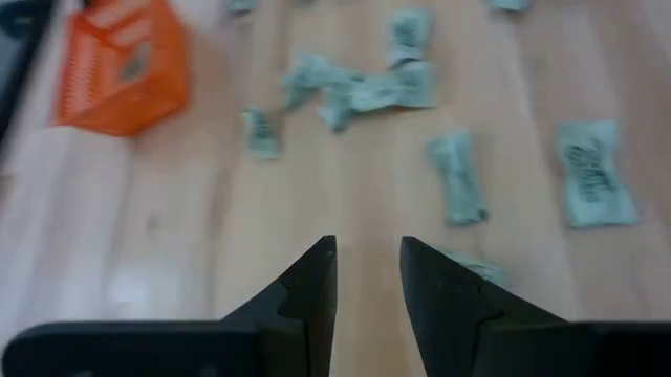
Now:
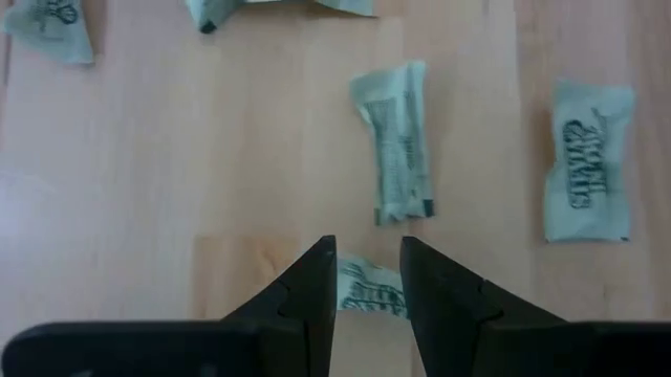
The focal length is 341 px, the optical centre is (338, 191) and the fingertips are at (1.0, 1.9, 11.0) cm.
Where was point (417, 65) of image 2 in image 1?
[463, 130]
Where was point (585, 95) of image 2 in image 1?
[580, 130]
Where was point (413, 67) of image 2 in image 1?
[460, 132]
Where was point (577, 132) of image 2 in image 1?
[578, 153]
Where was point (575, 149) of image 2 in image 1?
[579, 164]
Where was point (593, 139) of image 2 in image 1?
[592, 156]
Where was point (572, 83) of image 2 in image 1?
[568, 124]
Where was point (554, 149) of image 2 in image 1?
[564, 166]
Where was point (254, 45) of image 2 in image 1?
[364, 135]
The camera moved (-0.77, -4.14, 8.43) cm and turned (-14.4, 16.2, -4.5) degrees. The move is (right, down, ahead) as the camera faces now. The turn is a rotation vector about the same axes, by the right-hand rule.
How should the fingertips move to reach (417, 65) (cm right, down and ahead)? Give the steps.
In image 1: (463, 130)
Lens distortion: small
Corrected for the turn = (463, 130) rotated by (14.4, -16.2, 4.5) degrees = (374, 49)
Parallax in x = 374 - 417 = -43 px
Pixels from centre = 374 - 338 = 36 px
Depth = (focal length * move right - pixels from centre * move ahead) / parallax = (341 * (-0.77) - 36 * 8.43) / (-43) = (-262.57 - 303.48) / (-43) = -566.05 / (-43) = 13.2 cm
Right of the camera = (x - centre x) * depth / focal length = (417 - 338) * 13.2 / 341 = 3.1 cm
Down from the camera = (y - centre y) * depth / focal length = (65 - 191) * 13.2 / 341 = -4.9 cm
From the fingertips = (right, down, depth) - fingertips = (3.1, -4.9, 13.2) - (1.0, 1.9, 11.0) = (2.1, -6.8, 2.2) cm
Between the fingers? no
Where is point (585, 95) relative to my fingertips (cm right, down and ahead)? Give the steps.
In image 1: (580, 130)
Lens distortion: small
Corrected for the turn = (580, 130) rotated by (14.4, -16.2, 4.5) degrees = (474, 66)
Parallax in x = 474 - 585 = -111 px
Pixels from centre = 474 - 338 = 136 px
Depth = (focal length * move right - pixels from centre * move ahead) / parallax = (341 * (-0.77) - 136 * 8.43) / (-111) = (-262.57 - 1146.48) / (-111) = -1409.05 / (-111) = 12.7 cm
Right of the camera = (x - centre x) * depth / focal length = (585 - 338) * 12.7 / 341 = 9.2 cm
Down from the camera = (y - centre y) * depth / focal length = (95 - 191) * 12.7 / 341 = -3.6 cm
From the fingertips = (right, down, depth) - fingertips = (9.2, -3.6, 12.7) - (1.0, 1.9, 11.0) = (8.2, -5.5, 1.7) cm
Between the fingers? no
